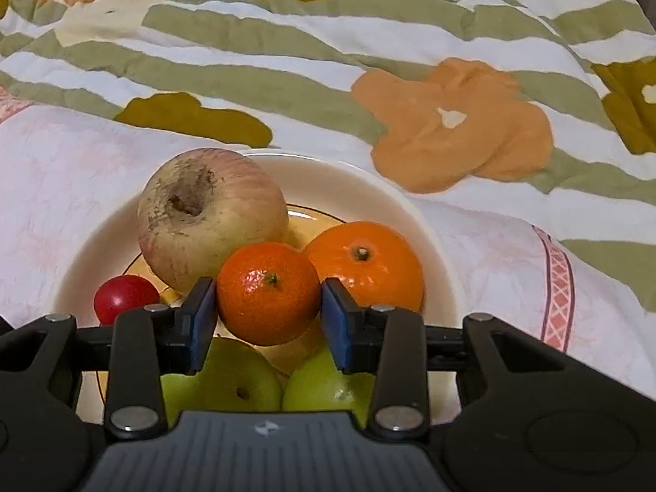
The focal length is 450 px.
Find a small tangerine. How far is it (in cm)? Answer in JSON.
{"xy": [268, 293], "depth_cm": 13.0}
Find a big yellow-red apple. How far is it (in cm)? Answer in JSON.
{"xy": [213, 227], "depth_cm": 18.7}
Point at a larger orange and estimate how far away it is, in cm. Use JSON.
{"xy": [370, 263], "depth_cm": 18.1}
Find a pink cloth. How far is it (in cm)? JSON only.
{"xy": [17, 185], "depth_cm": 31.4}
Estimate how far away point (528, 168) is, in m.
0.479
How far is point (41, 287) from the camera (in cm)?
25.0
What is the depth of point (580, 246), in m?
0.398
